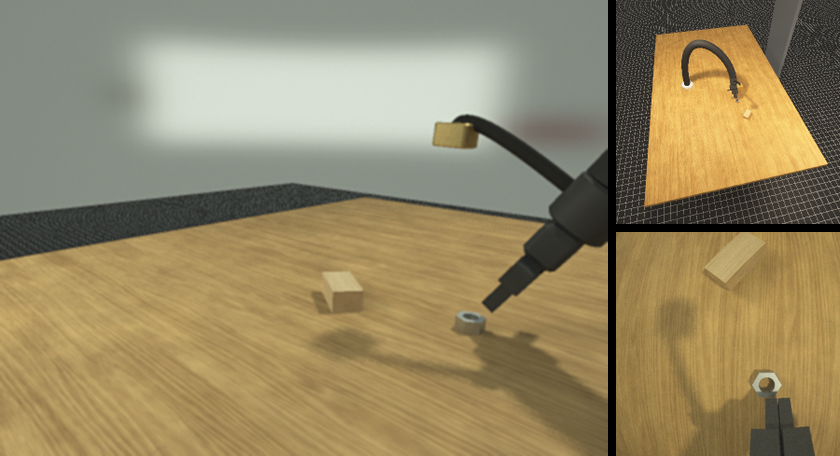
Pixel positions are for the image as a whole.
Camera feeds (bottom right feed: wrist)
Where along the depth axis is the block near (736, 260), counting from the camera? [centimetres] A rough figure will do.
That's 16 centimetres.
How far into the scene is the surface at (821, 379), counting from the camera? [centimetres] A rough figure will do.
That's 16 centimetres.
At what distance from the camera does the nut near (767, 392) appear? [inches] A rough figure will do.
I'd say 6 inches.
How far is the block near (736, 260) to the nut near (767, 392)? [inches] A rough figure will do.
It's about 6 inches.
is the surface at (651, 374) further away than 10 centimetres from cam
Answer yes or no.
Yes.
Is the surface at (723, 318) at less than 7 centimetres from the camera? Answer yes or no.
No.
